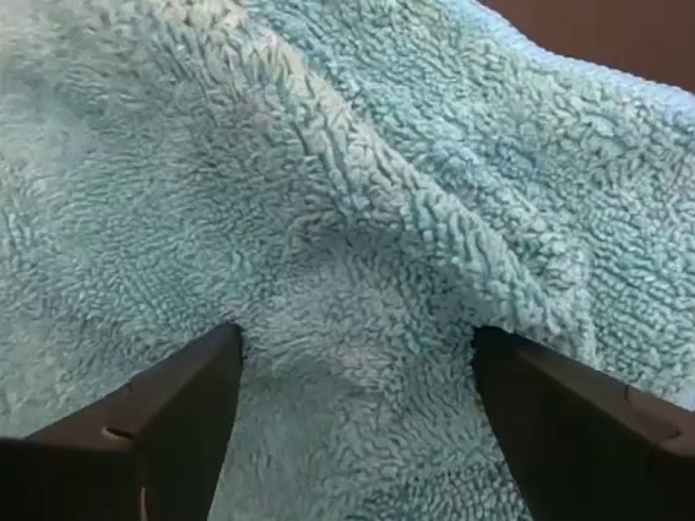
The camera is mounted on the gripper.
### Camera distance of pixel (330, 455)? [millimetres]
107

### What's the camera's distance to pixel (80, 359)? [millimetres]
108

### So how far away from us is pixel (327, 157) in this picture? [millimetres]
96

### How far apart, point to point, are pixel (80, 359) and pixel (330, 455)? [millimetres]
64

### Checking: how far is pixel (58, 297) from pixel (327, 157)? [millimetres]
72

